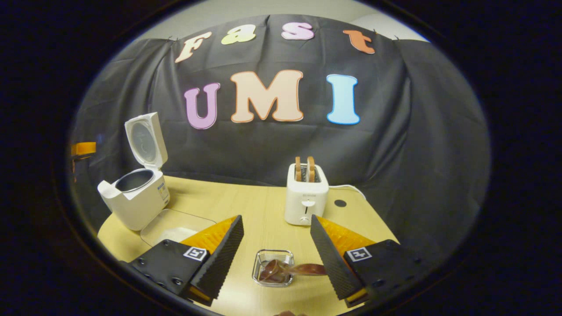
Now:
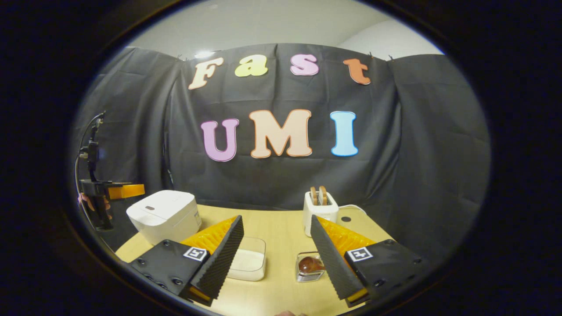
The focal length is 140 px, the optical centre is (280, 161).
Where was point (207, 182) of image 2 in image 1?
[188, 153]
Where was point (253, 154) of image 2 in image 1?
[233, 118]
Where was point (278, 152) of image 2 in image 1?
[262, 116]
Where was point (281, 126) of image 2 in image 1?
[266, 87]
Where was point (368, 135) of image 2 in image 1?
[372, 104]
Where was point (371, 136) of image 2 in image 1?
[376, 106]
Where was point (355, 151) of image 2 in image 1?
[357, 119]
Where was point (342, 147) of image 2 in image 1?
[341, 113]
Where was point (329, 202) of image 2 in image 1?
[318, 179]
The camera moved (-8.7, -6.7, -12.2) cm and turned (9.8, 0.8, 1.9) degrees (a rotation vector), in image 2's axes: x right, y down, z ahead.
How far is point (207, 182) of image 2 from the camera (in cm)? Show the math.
Same point in image 1: (188, 153)
Lens distortion: too large to triangulate
Depth by eye ~ 82.9 cm
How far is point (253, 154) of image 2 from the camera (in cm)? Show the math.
Same point in image 1: (233, 118)
Lens distortion: too large to triangulate
Depth by eye ~ 79.4 cm
